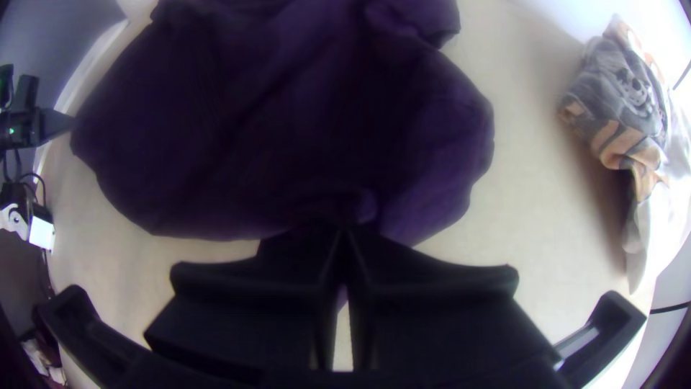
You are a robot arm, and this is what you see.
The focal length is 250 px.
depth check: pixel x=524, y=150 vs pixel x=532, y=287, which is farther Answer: Between pixel x=524, y=150 and pixel x=532, y=287, the greater distance from the camera belongs to pixel x=524, y=150.
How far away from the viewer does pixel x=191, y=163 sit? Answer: The range from the camera to pixel x=191, y=163 is 7 inches.
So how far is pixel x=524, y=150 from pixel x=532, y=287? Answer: The distance separating pixel x=524, y=150 and pixel x=532, y=287 is roughly 5 inches.
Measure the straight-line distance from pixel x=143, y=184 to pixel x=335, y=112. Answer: Taking depth into account, pixel x=143, y=184 and pixel x=335, y=112 are 7 inches apart.
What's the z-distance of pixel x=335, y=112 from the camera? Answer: Pixel x=335, y=112 appears at a camera distance of 7 inches.
